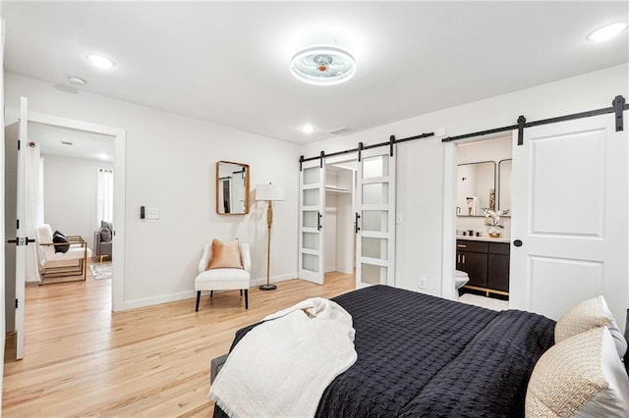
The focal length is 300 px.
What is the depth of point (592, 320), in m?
1.329
